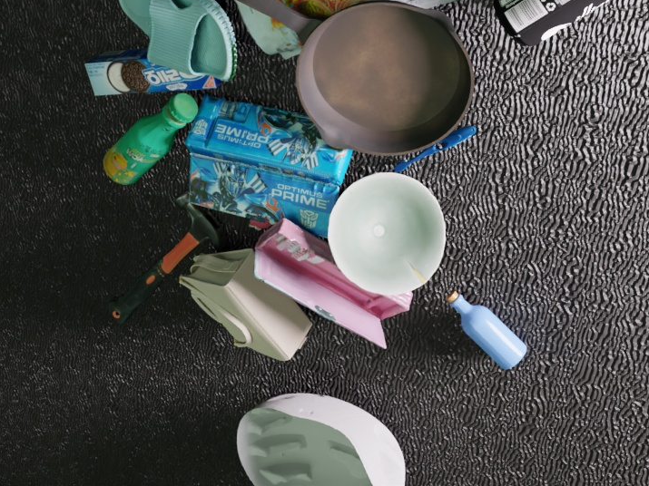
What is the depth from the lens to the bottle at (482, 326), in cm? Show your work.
Edge pixels: (450, 294), (520, 362)
Actual size parallel to the image plane ≈ 14.1 cm
Apparent size = sqrt((520 - 450)^2 + (362 - 294)^2) = 98 px
Focal length ≈ 830 px
Distance from the camera = focal length * actual size / apparent size = 830 * 14.1 / 98 = 119.4 cm
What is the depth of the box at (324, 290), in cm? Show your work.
Edge pixels: (264, 232), (399, 313)
Actual size parallel to the image plane ≈ 23.1 cm
Apparent size = sqrt((399 - 264)^2 + (313 - 232)^2) = 157 px
Distance from the camera = focal length * actual size / apparent size = 830 * 23.1 / 157 = 122.1 cm
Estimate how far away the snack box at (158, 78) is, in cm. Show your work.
Edge pixels: (92, 88), (222, 81)
Actual size parallel to the image plane ≈ 19.7 cm
Apparent size = sqrt((222 - 92)^2 + (88 - 81)^2) = 130 px
Distance from the camera = focal length * actual size / apparent size = 830 * 19.7 / 130 = 125.8 cm
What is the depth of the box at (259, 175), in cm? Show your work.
Edge pixels: (185, 143), (343, 181)
Actual size parallel to the image plane ≈ 23.6 cm
Apparent size = sqrt((343 - 185)^2 + (181 - 143)^2) = 163 px
Distance from the camera = focal length * actual size / apparent size = 830 * 23.6 / 163 = 120.2 cm
